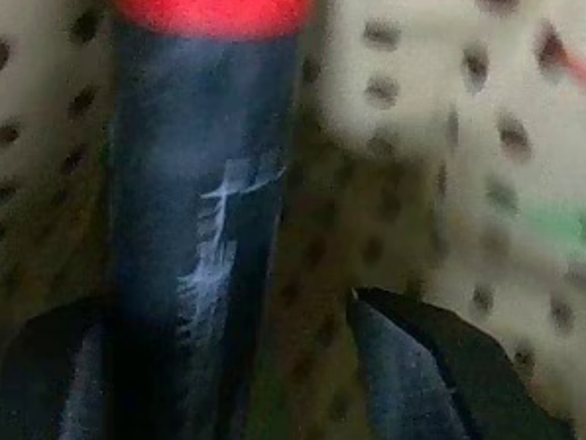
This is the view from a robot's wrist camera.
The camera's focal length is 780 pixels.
**Give me the direct distance from point [439, 409] to point [101, 348]. In centimeters, please. Return JSON.**
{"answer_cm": 3.7}

**What distance is point [439, 409] from the camera at, in centimeters? Return JSON.**
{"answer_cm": 7.6}

**Looking at this photo, what's the depth of point [358, 368], in centimeters? Return JSON.**
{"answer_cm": 10.6}

